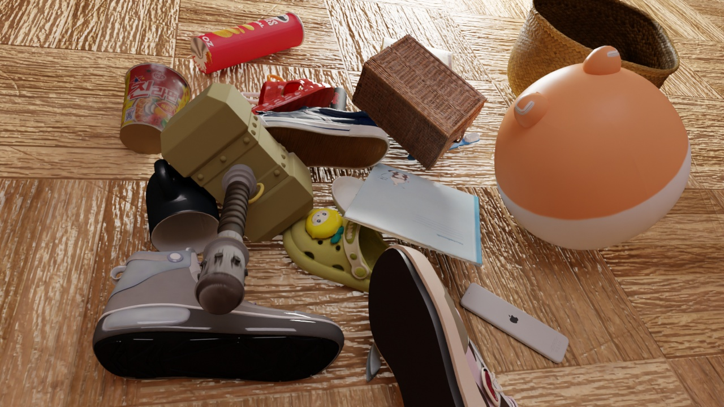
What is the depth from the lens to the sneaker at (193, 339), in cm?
58.8
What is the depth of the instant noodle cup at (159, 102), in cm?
78.4
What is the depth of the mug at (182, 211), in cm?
65.1
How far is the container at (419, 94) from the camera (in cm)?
87.0
